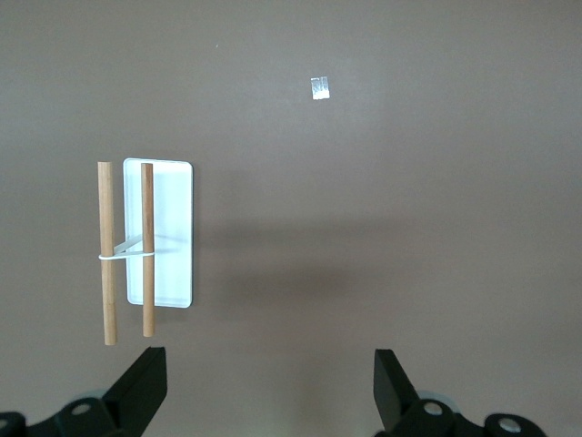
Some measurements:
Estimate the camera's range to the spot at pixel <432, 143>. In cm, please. about 53.6 centimeters
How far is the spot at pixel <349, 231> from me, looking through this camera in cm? about 56.3 centimeters
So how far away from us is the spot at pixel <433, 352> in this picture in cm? about 60.1 centimeters
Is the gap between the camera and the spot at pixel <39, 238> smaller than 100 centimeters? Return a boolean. true
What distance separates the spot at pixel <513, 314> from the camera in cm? about 58.5 centimeters
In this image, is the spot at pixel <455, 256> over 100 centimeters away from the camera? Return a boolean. false
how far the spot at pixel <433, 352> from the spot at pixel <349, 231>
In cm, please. about 26.0 centimeters
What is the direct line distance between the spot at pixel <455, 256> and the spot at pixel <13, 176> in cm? about 72.0 centimeters
